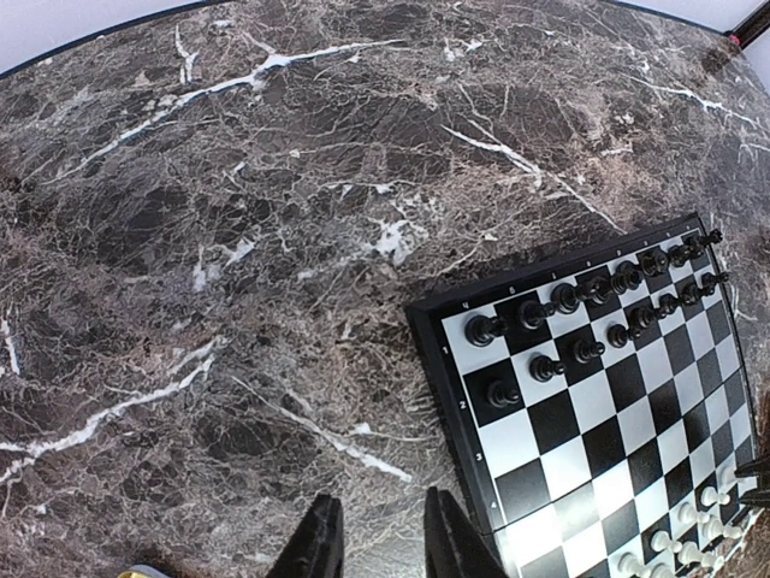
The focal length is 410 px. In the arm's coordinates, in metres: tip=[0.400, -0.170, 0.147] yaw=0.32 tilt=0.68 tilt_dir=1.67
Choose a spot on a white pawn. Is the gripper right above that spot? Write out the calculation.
White pawn: at (662, 542)
Spot straight below the gripper: (342, 444)
Error right in the picture ≈ 0.218 m
Error up in the picture ≈ -0.096 m
Picture right, in the arm's axes = (cos(yaw), sin(yaw)) = (cos(0.32), sin(0.32)) = (0.949, 0.315)
Picture up, in the arm's axes = (-sin(yaw), cos(yaw)) = (-0.315, 0.949)
Move = error right · picture right + error up · picture up = 0.218 · (0.949, 0.315) + (-0.096) · (-0.315, 0.949) = (0.237, -0.022) m
Goal = tip + move = (0.400, -0.170) + (0.237, -0.022) = (0.637, -0.192) m
Length of the move = √(0.237² + (-0.022)²) = 0.238 m
Lined up (within 0.02 m)? 0.238 ≥ 0.02, so no
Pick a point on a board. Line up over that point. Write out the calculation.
Board: at (575, 470)
Spot straight below the gripper: (342, 444)
Error right in the picture ≈ 0.140 m
Error up in the picture ≈ -0.026 m
Picture right, in the arm's axes = (cos(yaw), sin(yaw)) = (cos(0.32), sin(0.32)) = (0.949, 0.315)
Picture up, in the arm's axes = (-sin(yaw), cos(yaw)) = (-0.315, 0.949)
Move = error right · picture right + error up · picture up = 0.140 · (0.949, 0.315) + (-0.026) · (-0.315, 0.949) = (0.141, 0.019) m
Goal = tip + move = (0.400, -0.170) + (0.141, 0.019) = (0.541, -0.151) m
Length of the move = √(0.141² + 0.019²) = 0.142 m
Lined up to begin with (within 0.02 m)? 0.142 ≥ 0.02, so no
